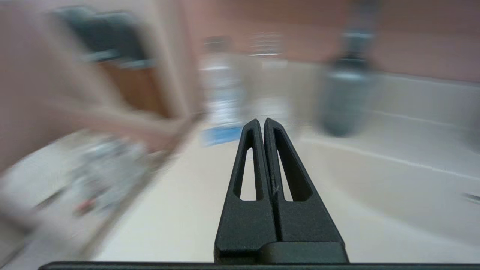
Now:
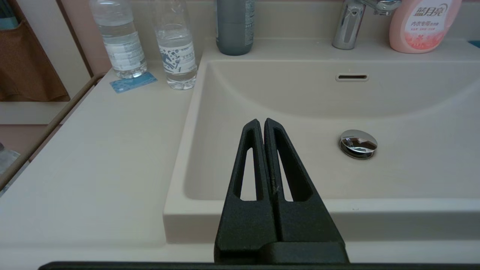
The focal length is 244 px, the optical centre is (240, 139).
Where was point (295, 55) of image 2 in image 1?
[413, 151]
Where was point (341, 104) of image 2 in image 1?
[468, 223]
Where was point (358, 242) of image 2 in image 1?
out of view
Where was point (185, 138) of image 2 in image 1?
out of view
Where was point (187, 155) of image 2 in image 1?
out of view
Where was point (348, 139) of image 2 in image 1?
out of view
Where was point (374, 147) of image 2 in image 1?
out of view
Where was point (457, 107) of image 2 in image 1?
out of view
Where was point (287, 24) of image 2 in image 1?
[412, 103]
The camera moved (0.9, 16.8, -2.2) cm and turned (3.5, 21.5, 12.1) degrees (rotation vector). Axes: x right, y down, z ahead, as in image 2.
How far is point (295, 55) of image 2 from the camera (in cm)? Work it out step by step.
In image 1: (413, 151)
Lens distortion: small
Without the rotation = (413, 151) rotated by (-3.5, -21.5, -12.1) degrees = (301, 141)
Shift in y = 141 - 55 = 86 px
Pixels from centre = 141 - 139 = 2 px
Depth = (focal length · move down - pixels from centre · move ahead) / shift = (244 · 16.8 - 2 · (-2.2)) / 86 = (4099.2 - (-4.4)) / 86 = 4103.6 / 86 = 47.7 cm
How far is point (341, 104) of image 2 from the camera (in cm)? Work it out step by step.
In image 1: (468, 223)
Lens distortion: small
Without the rotation = (468, 223) rotated by (-3.5, -21.5, -12.1) degrees = (349, 188)
Shift in y = 188 - 104 = 84 px
Pixels from centre = 188 - 139 = 49 px
Depth = (focal length · move down - pixels from centre · move ahead) / shift = (244 · 16.8 - 49 · (-2.2)) / 84 = (4099.2 - (-107.8)) / 84 = 4207 / 84 = 50.1 cm
